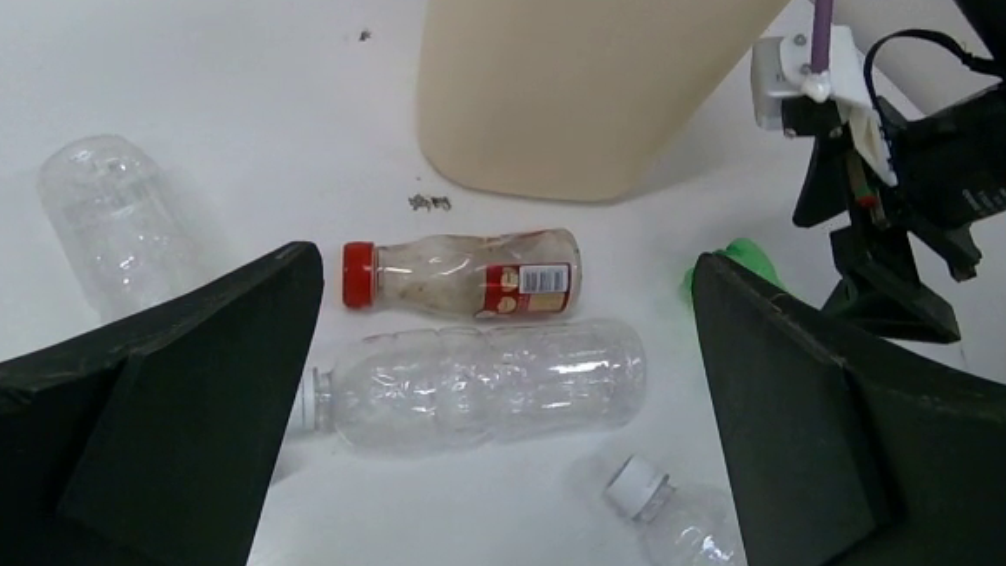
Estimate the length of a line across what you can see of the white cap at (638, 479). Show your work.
Real size ≈ 3.1 cm
Endpoints: (617, 506), (652, 463)
Size in pixels = √((652 − 617)² + (506 − 463)²) = 55 px
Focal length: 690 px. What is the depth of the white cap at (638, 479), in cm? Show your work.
Distance from the camera = focal length × real size / size in pixels = 690 × 3.1 / 55 = 38.9 cm
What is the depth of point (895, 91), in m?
0.749
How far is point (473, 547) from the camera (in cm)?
37.0
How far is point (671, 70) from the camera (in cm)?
39.7
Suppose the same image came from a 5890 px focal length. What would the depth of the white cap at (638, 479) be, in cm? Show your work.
Distance from the camera = focal length × real size / size in pixels = 5890 × 3.1 / 55 = 332.0 cm
